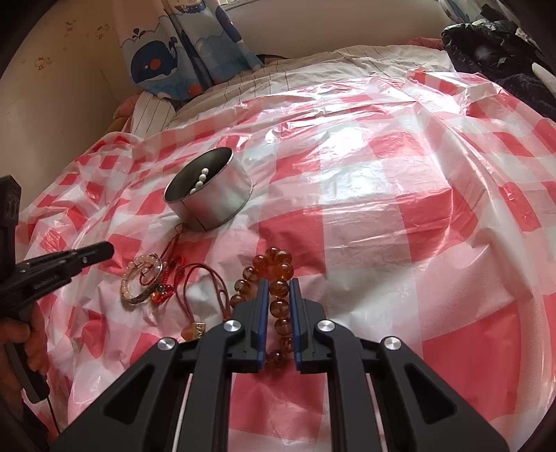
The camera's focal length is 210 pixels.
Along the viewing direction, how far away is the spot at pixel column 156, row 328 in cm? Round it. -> About 15cm
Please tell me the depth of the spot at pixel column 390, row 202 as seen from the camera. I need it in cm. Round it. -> About 15cm
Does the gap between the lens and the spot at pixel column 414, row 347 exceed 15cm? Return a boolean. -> False
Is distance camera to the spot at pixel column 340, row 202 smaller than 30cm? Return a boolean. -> True
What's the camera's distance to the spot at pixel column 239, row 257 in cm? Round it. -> About 17cm
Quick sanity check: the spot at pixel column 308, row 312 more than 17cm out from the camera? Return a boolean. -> False
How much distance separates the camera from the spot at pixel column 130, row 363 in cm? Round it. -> About 13cm
